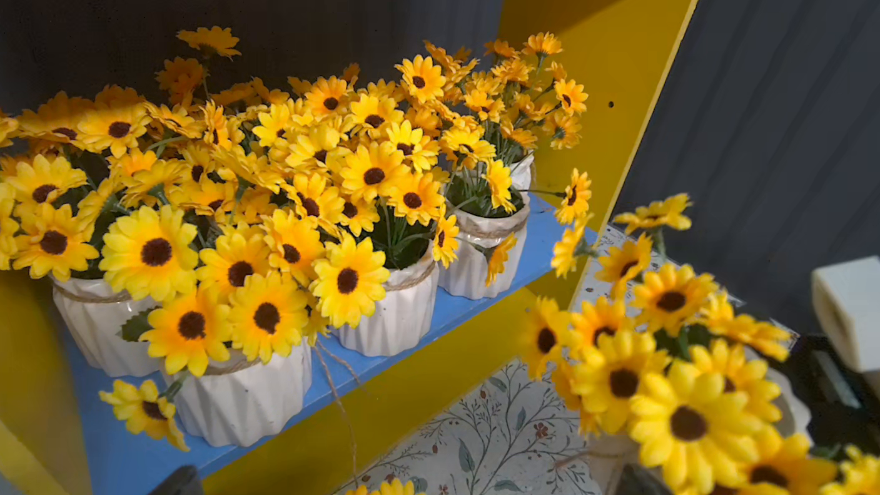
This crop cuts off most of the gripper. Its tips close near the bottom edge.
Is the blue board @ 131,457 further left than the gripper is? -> Yep.
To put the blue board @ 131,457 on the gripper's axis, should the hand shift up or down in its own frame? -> Down.
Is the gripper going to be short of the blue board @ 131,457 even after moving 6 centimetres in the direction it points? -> Yep.
